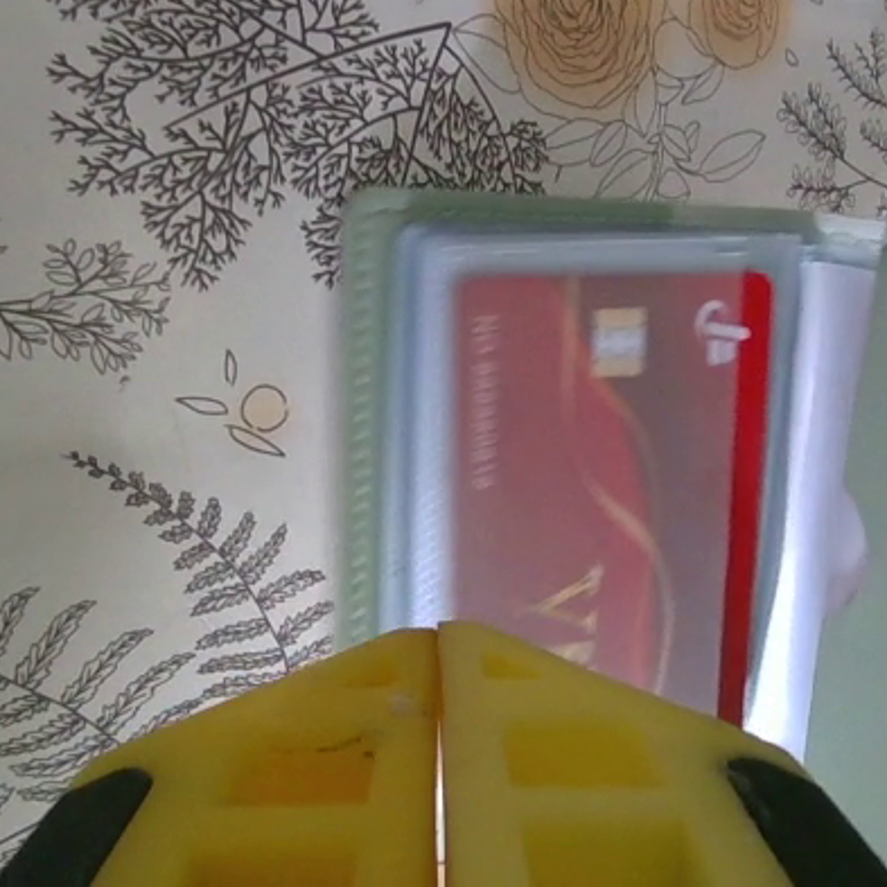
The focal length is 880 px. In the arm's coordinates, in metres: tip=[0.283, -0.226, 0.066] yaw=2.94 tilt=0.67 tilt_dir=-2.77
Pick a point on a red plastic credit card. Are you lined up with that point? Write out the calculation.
Red plastic credit card: at (594, 481)
Going straight down, the gripper lands at: (259, 544)
Error right in the picture ≈ 0.062 m
Error up in the picture ≈ 0.001 m
Picture right, in the arm's axes = (cos(yaw), sin(yaw)) = (cos(2.94), sin(2.94)) = (-0.980, 0.200)
Picture up, in the arm's axes = (-sin(yaw), cos(yaw)) = (-0.200, -0.980)
Move = error right * picture right + error up * picture up = 0.062 * (-0.980, 0.200) + 0.001 * (-0.200, -0.980) = (-0.061, 0.011) m
New position = tip + move = (0.283, -0.226) + (-0.061, 0.011) = (0.222, -0.215) m
Distance to move = sqrt((-0.061)^2 + 0.011^2) = 0.062 m
Lined up (within 0.02 m)? 0.062 >= 0.02, so no
